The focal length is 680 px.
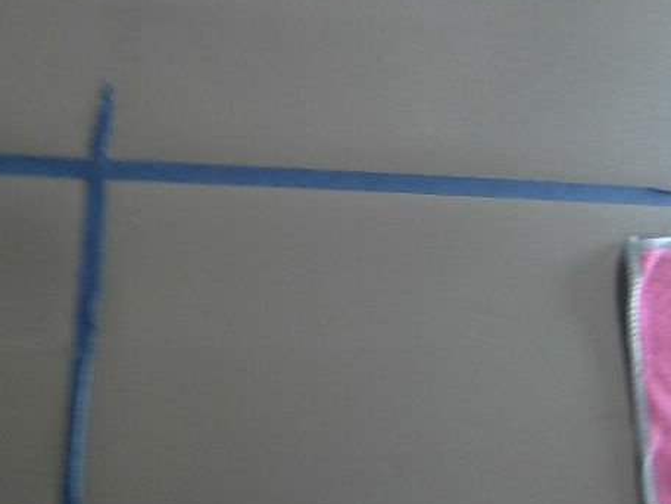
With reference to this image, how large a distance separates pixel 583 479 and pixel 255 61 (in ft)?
0.802

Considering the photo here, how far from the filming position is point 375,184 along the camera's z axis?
1.044 ft

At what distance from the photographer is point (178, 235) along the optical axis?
291mm

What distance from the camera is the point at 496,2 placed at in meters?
0.351

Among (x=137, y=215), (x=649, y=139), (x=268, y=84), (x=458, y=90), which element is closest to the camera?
(x=137, y=215)

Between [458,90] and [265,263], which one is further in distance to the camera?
[458,90]

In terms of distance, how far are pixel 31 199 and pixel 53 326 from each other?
2.11 inches

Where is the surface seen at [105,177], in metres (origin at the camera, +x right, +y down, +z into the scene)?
(-0.098, -0.032, 0.287)

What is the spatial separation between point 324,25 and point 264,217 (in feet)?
0.322

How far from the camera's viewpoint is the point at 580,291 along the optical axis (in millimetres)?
337

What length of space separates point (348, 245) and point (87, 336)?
11.8 centimetres

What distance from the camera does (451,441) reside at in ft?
1.015

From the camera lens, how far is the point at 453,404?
0.312m

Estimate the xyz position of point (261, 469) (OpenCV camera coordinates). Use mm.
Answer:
(-31, 91, 285)

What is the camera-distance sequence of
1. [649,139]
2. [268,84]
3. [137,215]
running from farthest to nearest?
[649,139] > [268,84] > [137,215]

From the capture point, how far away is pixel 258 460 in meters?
0.286

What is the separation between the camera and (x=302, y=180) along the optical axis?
309 millimetres

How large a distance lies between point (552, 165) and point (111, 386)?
0.760 feet

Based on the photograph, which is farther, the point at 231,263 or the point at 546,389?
the point at 546,389

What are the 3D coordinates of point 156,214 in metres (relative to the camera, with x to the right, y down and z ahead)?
(-0.077, -0.016, 0.290)

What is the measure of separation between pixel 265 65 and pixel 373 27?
0.189ft

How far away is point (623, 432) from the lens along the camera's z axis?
0.330 meters
